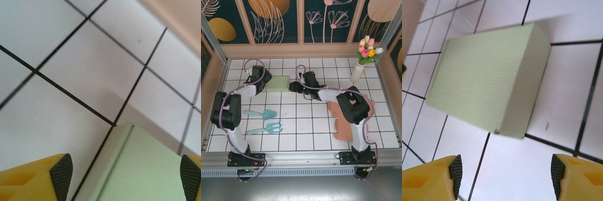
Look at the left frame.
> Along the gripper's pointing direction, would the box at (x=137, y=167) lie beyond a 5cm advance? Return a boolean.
false
